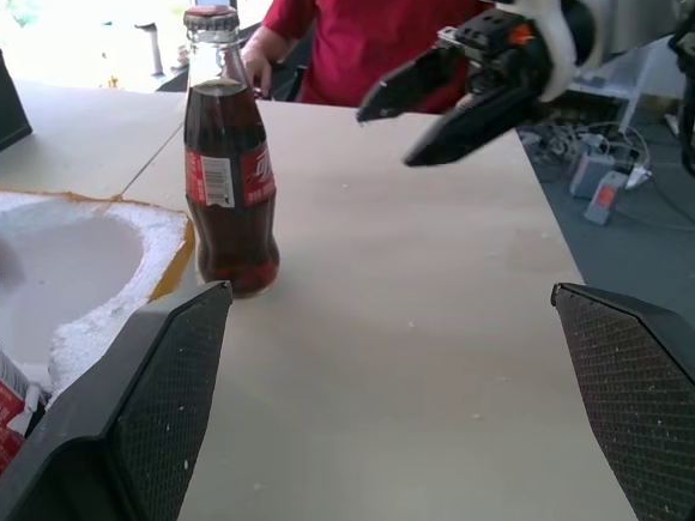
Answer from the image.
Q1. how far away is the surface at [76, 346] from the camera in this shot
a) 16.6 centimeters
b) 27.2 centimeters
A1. a

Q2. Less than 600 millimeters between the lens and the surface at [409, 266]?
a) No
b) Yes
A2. b

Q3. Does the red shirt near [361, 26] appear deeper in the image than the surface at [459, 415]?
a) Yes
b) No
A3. a

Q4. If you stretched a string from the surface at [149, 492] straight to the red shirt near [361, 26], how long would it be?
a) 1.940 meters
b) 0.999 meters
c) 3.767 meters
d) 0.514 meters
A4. b

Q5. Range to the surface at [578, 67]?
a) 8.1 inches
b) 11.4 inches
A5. b

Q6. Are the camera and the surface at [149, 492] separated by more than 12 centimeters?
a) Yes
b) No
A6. b

